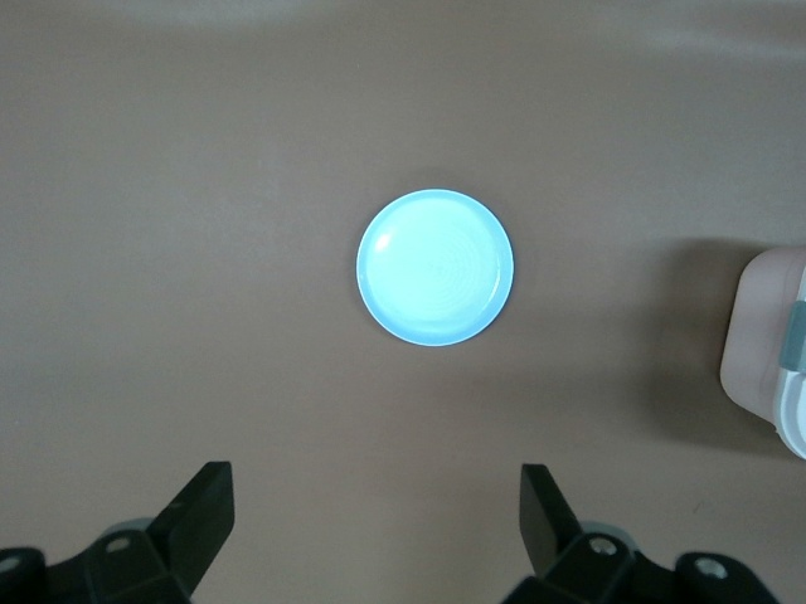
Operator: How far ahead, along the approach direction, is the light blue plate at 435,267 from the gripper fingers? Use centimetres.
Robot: about 43.6 cm
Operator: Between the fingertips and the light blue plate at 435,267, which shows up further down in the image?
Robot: the fingertips
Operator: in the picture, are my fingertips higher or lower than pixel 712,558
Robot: higher
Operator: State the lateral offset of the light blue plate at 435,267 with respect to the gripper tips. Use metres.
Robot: right: 0.043 m
